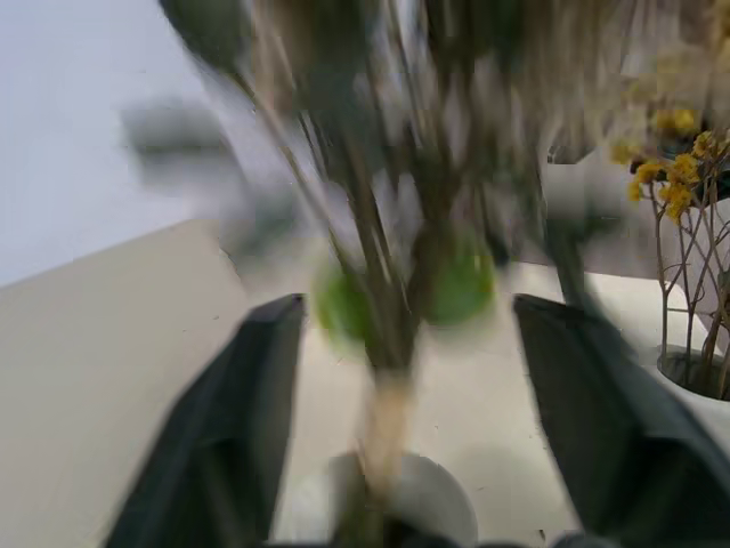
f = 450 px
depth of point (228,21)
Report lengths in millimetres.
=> 82 mm
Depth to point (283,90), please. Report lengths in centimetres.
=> 9.1 cm
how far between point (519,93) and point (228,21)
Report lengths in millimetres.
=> 59 mm
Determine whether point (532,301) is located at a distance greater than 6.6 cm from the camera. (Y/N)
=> Y
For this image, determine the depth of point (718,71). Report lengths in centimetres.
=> 10.0 cm
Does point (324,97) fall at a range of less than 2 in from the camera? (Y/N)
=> N
